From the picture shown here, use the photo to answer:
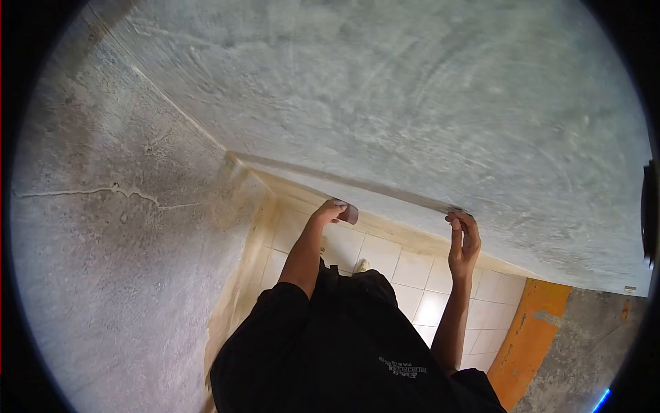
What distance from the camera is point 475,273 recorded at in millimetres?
1454

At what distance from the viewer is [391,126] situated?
18.4 centimetres

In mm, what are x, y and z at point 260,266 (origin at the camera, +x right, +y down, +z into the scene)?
(-523, 368, 1404)

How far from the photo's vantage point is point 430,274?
1.489 metres

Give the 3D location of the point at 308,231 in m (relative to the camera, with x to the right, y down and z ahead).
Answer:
(-0.071, 0.046, 0.562)

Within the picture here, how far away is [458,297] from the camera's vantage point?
1.143 feet

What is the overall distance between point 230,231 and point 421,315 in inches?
60.10

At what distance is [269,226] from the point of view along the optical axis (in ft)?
4.496

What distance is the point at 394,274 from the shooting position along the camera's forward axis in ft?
4.970

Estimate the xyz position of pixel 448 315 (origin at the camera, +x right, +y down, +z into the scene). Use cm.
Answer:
(24.2, 21.4, 36.6)

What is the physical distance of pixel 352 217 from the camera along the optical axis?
0.721m

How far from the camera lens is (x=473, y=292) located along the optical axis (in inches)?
60.43

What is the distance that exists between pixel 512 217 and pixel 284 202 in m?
1.336

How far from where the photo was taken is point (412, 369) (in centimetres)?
22.1

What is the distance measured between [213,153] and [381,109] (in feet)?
1.559
